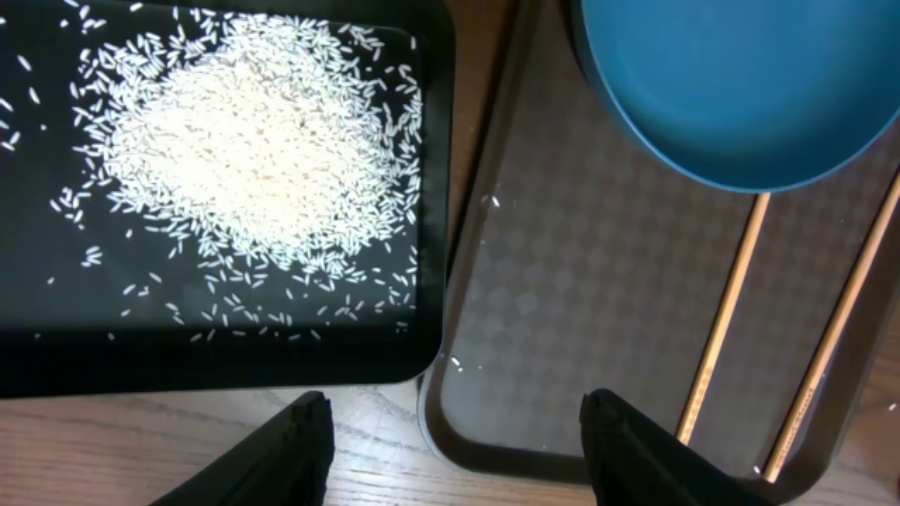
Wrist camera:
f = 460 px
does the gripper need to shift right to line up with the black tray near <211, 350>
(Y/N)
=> N
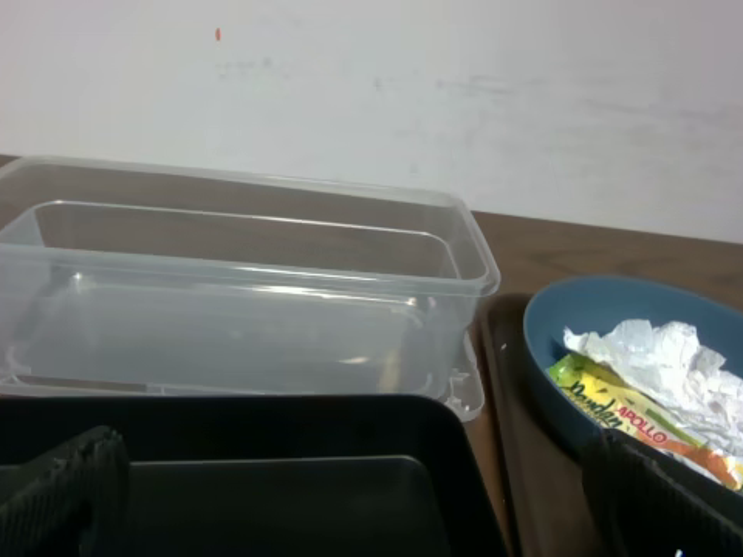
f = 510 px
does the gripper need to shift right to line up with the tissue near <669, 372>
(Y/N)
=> Y
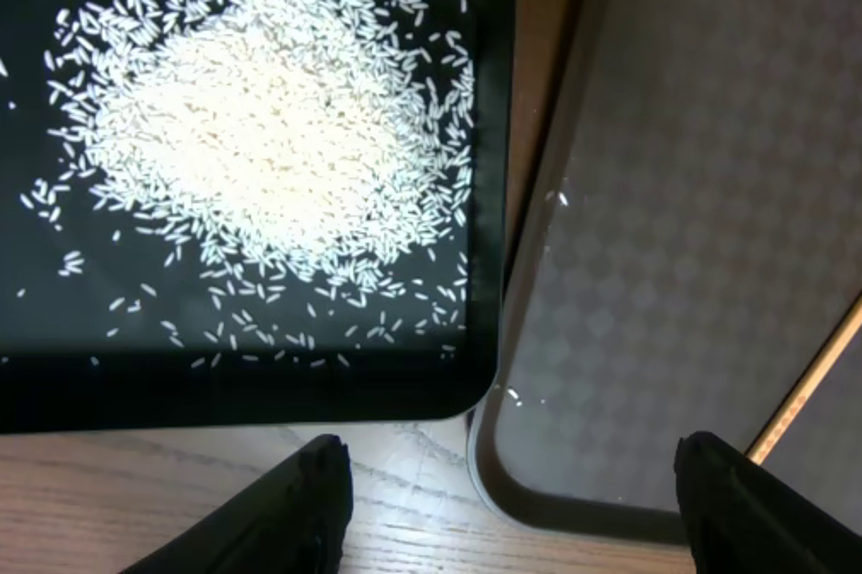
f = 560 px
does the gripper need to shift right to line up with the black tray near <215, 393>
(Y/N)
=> N
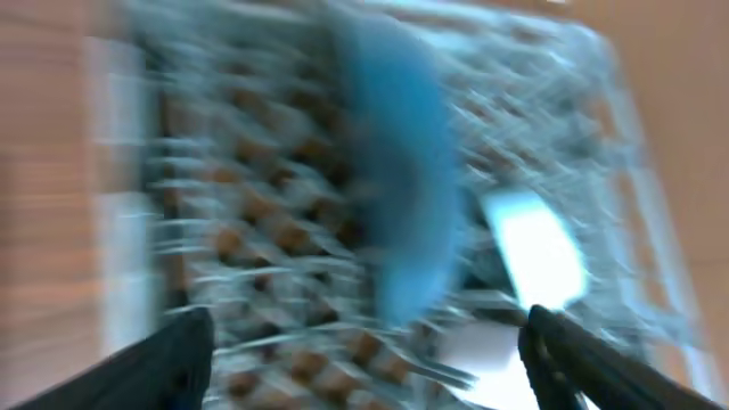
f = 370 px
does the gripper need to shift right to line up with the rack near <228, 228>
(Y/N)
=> N
